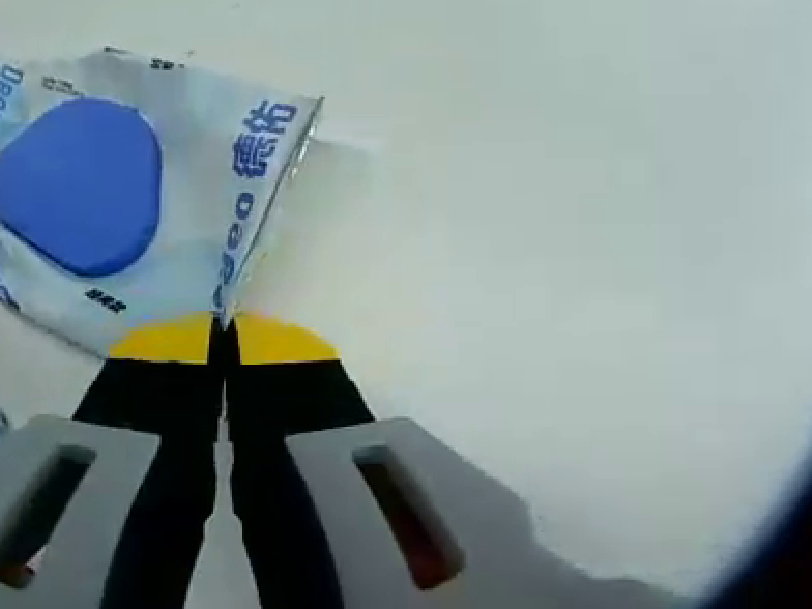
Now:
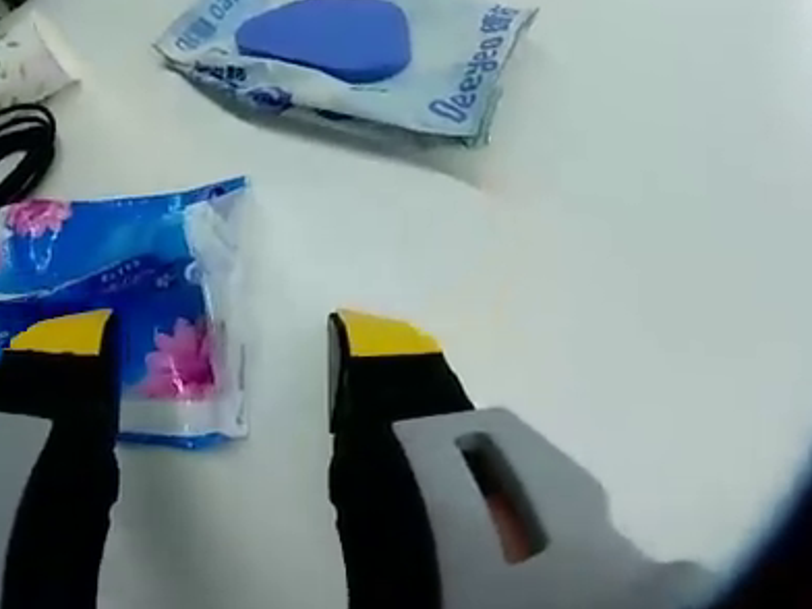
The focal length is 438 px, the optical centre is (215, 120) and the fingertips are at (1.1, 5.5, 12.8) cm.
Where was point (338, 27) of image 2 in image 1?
[75, 175]
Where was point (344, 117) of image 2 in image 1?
[77, 341]
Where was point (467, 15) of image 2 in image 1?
[226, 128]
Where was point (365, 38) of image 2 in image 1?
[102, 193]
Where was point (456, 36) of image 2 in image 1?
[210, 177]
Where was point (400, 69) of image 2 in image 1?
[143, 248]
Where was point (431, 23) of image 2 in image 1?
[183, 148]
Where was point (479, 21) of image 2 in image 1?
[232, 150]
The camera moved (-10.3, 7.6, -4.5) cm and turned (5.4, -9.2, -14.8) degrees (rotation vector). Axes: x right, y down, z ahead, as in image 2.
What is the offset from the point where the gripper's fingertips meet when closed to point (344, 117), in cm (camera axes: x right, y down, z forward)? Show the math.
In image 1: (77, 341)
Lens distortion: too large to triangulate
Estimated depth ≈ 17.6 cm
Right of the camera = (x - centre x) · depth / focal length = (344 - 215) · 17.6 / 438 = 5.2 cm
Down from the camera = (y - centre y) · depth / focal length = (117 - 120) · 17.6 / 438 = -0.1 cm
Offset = (right, down, depth) - fingertips = (5.2, -0.1, 17.6) - (1.1, 5.5, 12.8) = (4.1, -5.6, 4.8) cm
Between the fingers? no
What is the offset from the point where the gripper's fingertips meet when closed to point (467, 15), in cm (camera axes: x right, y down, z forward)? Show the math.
In image 1: (226, 128)
Lens distortion: too large to triangulate
Estimated depth ≈ 19.0 cm
Right of the camera ≈ 12.6 cm
Down from the camera ≈ -5.3 cm
Offset = (right, down, depth) - fingertips = (12.6, -5.3, 19.0) - (1.1, 5.5, 12.8) = (11.5, -10.8, 6.2) cm
Between the fingers? no
